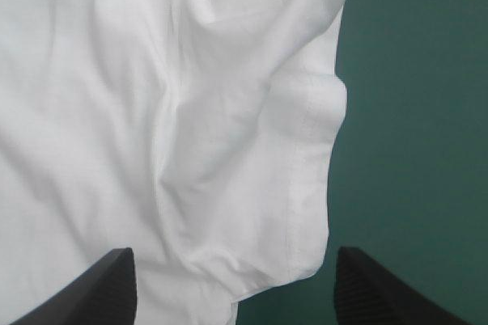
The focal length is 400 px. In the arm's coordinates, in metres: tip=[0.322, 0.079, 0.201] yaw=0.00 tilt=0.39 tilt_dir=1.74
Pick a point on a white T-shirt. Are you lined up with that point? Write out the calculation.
White T-shirt: pixel (165, 127)
Where the gripper would land: (242, 230)
Offset right in the picture ≈ -0.046 m
Offset up in the picture ≈ 0.059 m
Picture right, in the arm's axes = (cos(yaw), sin(yaw)) = (cos(0.00), sin(0.00)) = (1.000, 0.000)
Picture up, in the arm's axes = (-sin(yaw), cos(yaw)) = (0.000, 1.000)
Move = offset right × picture right + offset up × picture up = -0.046 × (1.000, 0.000) + 0.059 × (0.000, 1.000) = (-0.046, 0.059) m
Goal = tip + move = (0.322, 0.079) + (-0.046, 0.059) = (0.276, 0.138) m
Distance to move = √((-0.046)² + 0.059²) = 0.075 m
Lined up (within 0.02 m)? 0.075 ≥ 0.02, so no
